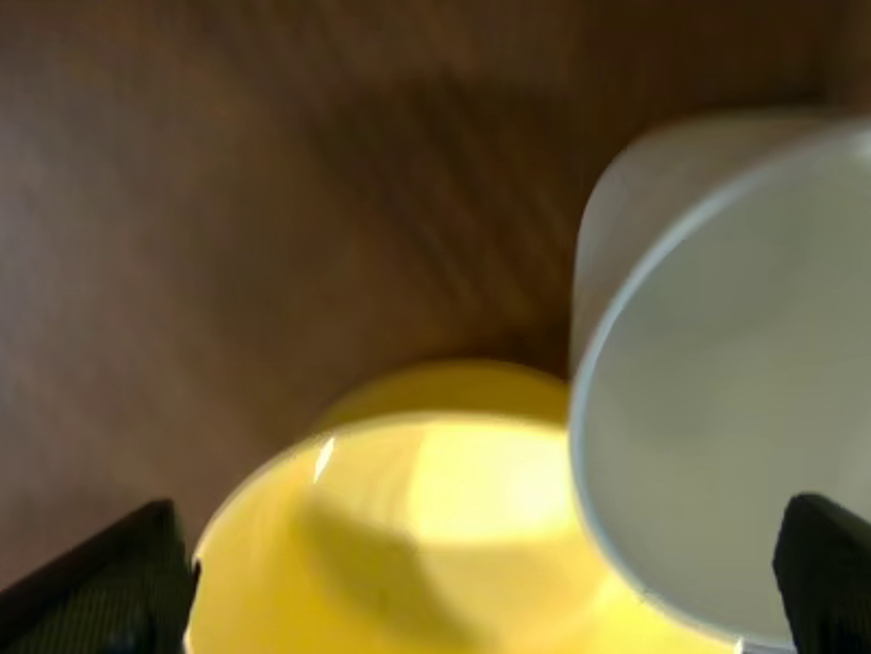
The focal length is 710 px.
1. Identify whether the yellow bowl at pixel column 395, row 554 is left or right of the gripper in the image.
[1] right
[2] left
2
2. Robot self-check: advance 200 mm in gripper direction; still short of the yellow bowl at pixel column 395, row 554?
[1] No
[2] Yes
1
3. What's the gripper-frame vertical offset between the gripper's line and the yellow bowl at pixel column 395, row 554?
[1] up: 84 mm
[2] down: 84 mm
2
